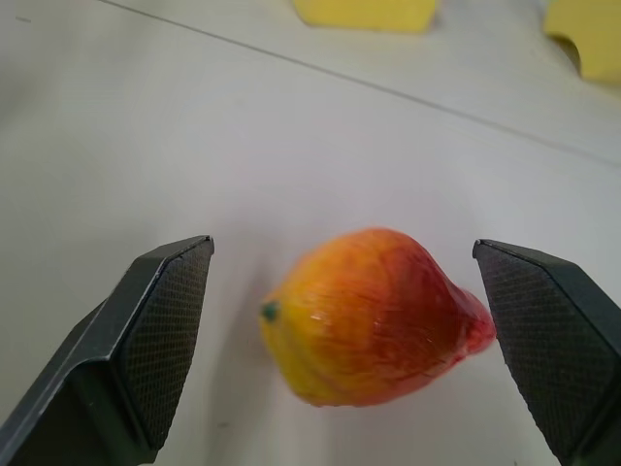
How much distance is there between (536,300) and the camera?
0.245 ft

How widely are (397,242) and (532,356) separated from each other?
0.045m

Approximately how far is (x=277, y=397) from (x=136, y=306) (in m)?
0.068

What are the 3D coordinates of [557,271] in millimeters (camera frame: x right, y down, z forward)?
(48, 7, 72)

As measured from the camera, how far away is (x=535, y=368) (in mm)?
74

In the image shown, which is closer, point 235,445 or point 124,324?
point 124,324

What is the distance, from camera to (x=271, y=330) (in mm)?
102

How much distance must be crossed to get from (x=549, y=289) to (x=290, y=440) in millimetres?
81

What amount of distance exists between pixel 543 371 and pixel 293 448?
72 mm

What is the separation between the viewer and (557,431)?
0.068 meters

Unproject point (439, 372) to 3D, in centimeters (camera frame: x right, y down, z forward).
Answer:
(3.6, 3.8, 10.2)

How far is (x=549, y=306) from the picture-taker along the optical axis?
7.1cm

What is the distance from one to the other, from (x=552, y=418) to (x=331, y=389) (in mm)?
47

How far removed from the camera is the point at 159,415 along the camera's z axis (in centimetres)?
6.8

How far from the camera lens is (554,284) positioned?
7.0 centimetres

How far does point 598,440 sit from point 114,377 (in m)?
0.077

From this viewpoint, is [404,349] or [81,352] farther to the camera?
[404,349]

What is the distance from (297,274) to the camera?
4.08 inches

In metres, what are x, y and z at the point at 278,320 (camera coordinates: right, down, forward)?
(-0.007, 0.023, 0.098)

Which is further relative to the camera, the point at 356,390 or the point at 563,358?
the point at 356,390

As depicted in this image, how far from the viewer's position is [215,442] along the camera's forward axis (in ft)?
0.350
